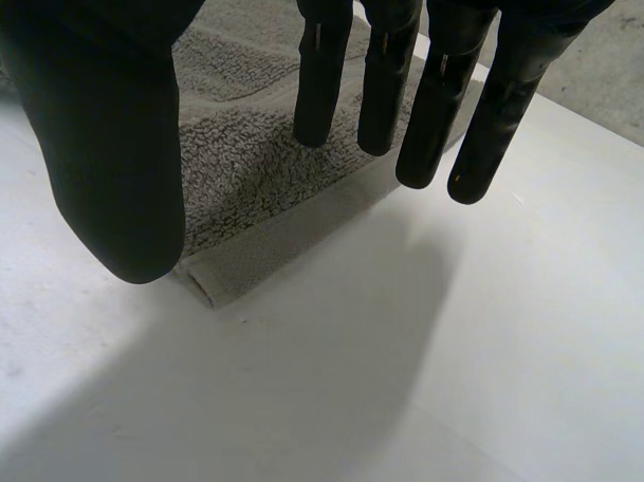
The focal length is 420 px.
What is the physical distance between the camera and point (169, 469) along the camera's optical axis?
0.09 metres

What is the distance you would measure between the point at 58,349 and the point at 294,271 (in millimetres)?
74

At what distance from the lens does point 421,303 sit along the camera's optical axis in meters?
0.16

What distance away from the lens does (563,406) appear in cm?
14.9

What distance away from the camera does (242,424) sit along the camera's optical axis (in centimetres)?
10.5

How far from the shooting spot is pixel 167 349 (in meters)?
0.11

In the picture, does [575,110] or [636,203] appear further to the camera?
[575,110]

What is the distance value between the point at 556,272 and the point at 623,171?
0.27 m

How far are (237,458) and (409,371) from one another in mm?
62

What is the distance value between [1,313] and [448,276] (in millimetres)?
155

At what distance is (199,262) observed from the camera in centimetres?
13.4

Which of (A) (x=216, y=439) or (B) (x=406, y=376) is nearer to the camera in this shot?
(A) (x=216, y=439)

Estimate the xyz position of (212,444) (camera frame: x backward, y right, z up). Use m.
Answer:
(-0.099, -0.026, -0.049)

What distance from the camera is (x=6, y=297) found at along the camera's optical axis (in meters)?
0.11

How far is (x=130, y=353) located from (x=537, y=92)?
1.934 feet

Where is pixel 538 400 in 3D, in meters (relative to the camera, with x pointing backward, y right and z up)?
(-0.147, 0.077, -0.056)

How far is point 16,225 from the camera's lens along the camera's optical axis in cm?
12.2

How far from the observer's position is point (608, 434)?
0.15 metres

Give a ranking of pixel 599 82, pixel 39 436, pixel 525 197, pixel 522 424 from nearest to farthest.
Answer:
pixel 39 436, pixel 522 424, pixel 525 197, pixel 599 82

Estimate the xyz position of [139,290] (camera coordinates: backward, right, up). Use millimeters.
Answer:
(-121, -54, -14)

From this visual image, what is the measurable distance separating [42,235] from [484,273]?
0.563 ft

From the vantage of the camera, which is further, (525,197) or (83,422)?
(525,197)

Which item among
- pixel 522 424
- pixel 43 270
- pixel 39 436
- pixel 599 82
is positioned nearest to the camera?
pixel 39 436
